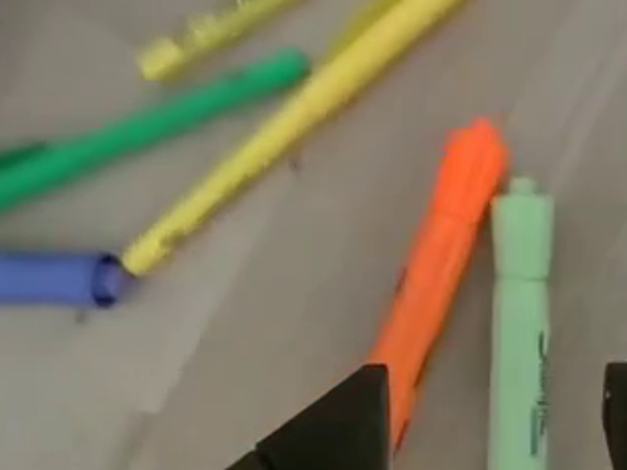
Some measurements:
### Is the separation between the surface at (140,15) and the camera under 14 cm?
no

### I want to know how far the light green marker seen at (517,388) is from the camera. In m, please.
0.182 m

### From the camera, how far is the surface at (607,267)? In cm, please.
19.2 cm

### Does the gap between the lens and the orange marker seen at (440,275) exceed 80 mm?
yes

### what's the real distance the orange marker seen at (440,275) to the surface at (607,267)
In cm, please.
5.4 cm

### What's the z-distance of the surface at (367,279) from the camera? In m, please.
0.208 m

